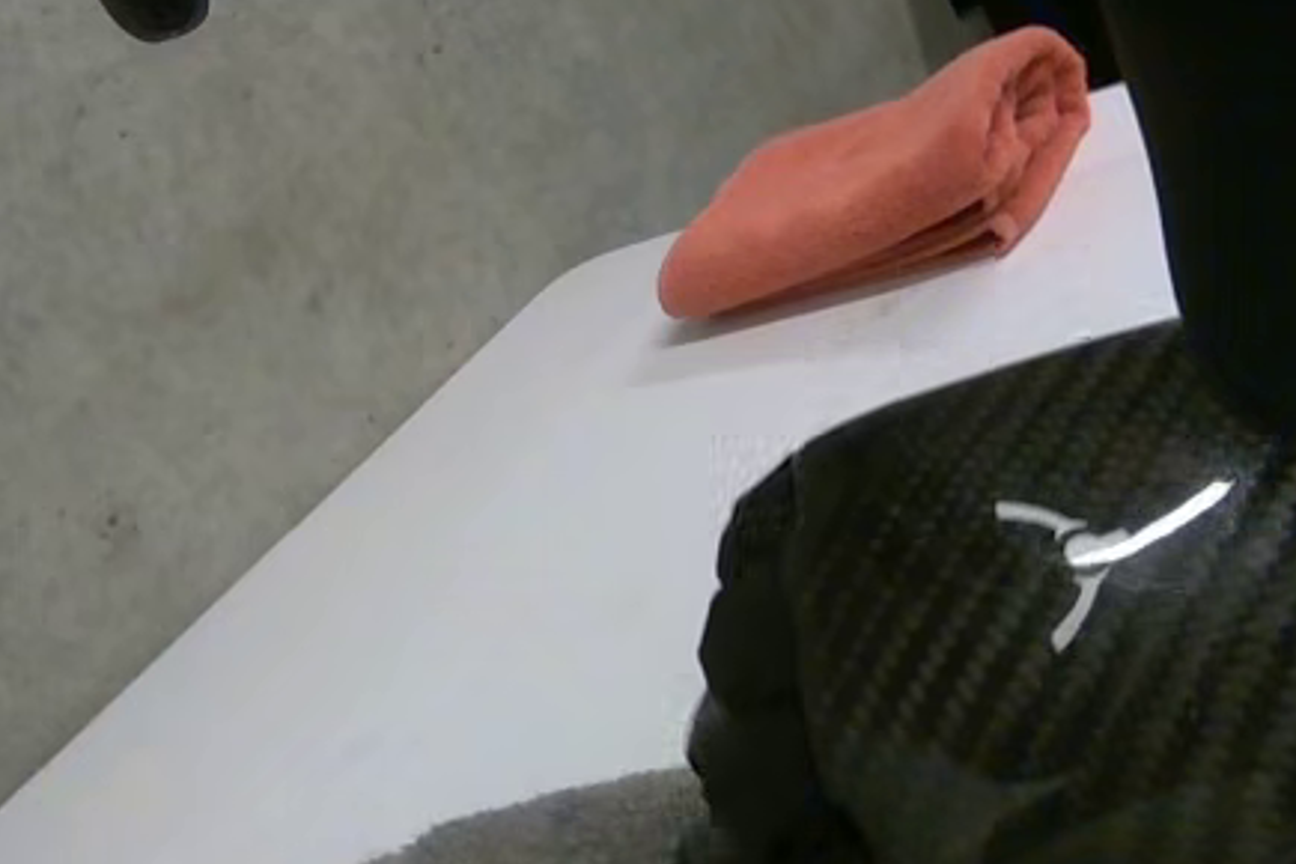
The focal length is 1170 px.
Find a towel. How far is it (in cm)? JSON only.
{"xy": [928, 180], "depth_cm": 55.6}
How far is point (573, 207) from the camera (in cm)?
102.8
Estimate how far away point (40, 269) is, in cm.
66.2
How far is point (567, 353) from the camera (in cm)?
77.9
